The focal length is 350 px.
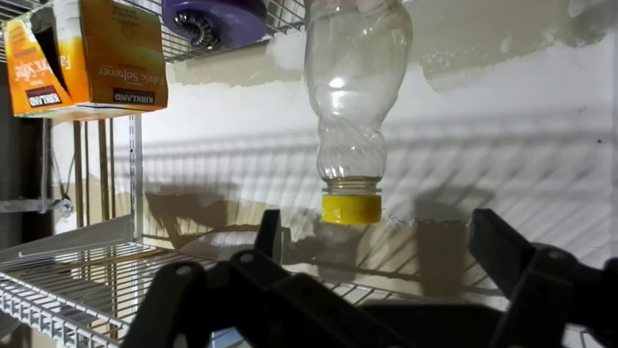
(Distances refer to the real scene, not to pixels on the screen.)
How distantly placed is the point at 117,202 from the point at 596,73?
95.7cm

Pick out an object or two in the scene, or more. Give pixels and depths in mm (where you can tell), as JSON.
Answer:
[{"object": "bottle", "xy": [357, 72], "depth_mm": 205}, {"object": "fabric softener box", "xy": [125, 58], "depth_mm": 440}, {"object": "shelf wires", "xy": [285, 24]}]

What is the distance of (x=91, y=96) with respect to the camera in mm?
406

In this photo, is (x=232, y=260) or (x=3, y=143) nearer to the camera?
(x=232, y=260)

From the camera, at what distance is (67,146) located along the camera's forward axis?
1030 mm

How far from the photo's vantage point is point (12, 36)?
1.452ft

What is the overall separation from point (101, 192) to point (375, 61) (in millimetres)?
896

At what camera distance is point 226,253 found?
67.4cm

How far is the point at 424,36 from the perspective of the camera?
1.546 ft

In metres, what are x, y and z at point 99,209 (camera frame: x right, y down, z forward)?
(-0.562, 0.086, 0.939)

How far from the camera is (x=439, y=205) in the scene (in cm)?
45.8

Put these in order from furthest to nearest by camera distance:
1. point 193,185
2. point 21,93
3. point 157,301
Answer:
point 193,185
point 21,93
point 157,301

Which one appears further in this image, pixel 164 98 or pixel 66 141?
pixel 66 141

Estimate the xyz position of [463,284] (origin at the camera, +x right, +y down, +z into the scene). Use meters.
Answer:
(0.190, 0.134, 0.441)

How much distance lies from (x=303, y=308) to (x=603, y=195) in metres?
0.416

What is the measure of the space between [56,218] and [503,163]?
3.992ft

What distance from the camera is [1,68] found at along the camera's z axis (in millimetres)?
1050

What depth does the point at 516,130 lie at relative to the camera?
411 mm
